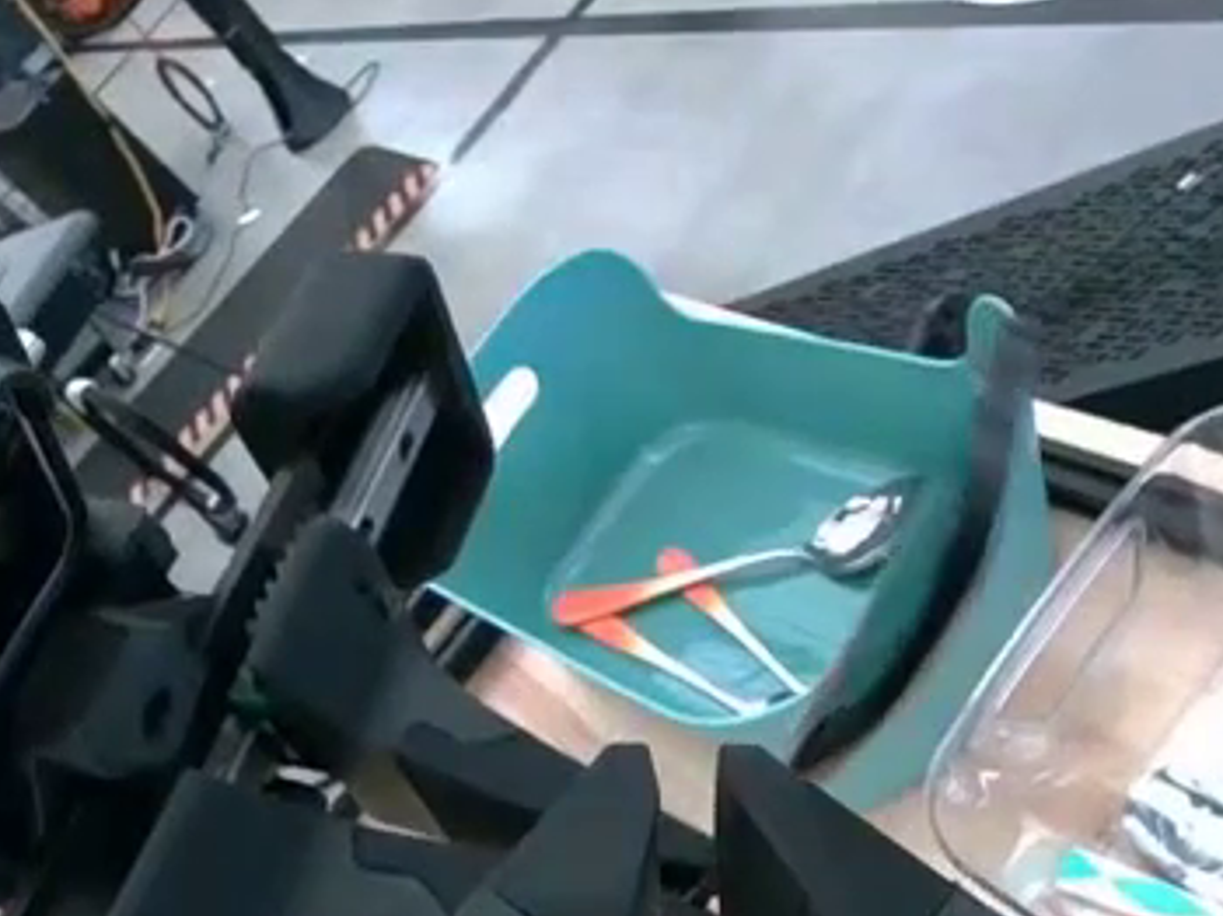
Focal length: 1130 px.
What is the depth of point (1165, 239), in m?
0.842
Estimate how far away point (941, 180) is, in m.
1.863
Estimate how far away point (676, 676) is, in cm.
53.0
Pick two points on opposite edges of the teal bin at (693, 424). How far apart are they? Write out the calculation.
Actual size ≈ 18.3 cm
Edges: (654, 706), (750, 323)
Size in pixels = √((750 − 654)² + (706 − 323)²) = 395 px
